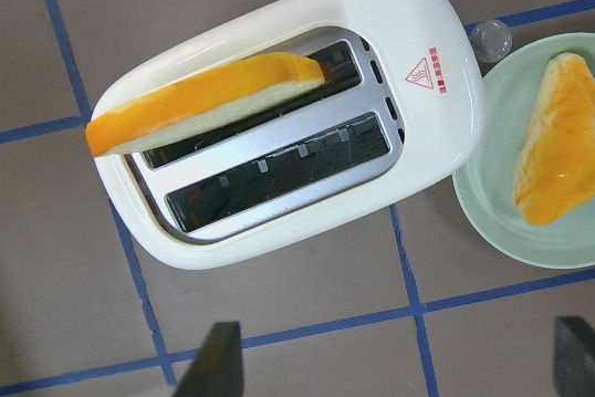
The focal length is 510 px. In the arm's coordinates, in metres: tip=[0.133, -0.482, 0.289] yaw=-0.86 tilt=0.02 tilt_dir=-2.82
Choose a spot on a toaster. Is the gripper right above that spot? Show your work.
Toaster: at (292, 134)
Where the gripper would land: (379, 212)
Error right in the picture: about -0.048 m
Error up in the picture: about 0.047 m
Picture right, in the arm's axes = (cos(yaw), sin(yaw)) = (cos(-0.86), sin(-0.86)) = (0.652, -0.758)
Picture up, in the arm's axes = (-sin(yaw), cos(yaw)) = (0.758, 0.652)
Move = error right * picture right + error up * picture up = -0.048 * (0.652, -0.758) + 0.047 * (0.758, 0.652) = (0.004, 0.067) m
New position = tip + move = (0.133, -0.482) + (0.004, 0.067) = (0.137, -0.415) m
Length of the move = sqrt(0.004^2 + 0.067^2) = 0.067 m
Lined up (within 0.02 m)? 0.067 >= 0.02, so no
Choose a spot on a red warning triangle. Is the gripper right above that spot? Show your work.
Red warning triangle: at (421, 75)
Where the gripper would land: (379, 212)
Error right in the picture: about 0.023 m
Error up in the picture: about 0.078 m
Picture right, in the arm's axes = (cos(yaw), sin(yaw)) = (cos(-0.86), sin(-0.86)) = (0.652, -0.758)
Picture up, in the arm's axes = (-sin(yaw), cos(yaw)) = (0.758, 0.652)
Move = error right * picture right + error up * picture up = 0.023 * (0.652, -0.758) + 0.078 * (0.758, 0.652) = (0.074, 0.033) m
New position = tip + move = (0.133, -0.482) + (0.074, 0.033) = (0.207, -0.449) m
Length of the move = sqrt(0.074^2 + 0.033^2) = 0.081 m
Lined up (within 0.02 m)? 0.081 >= 0.02, so no
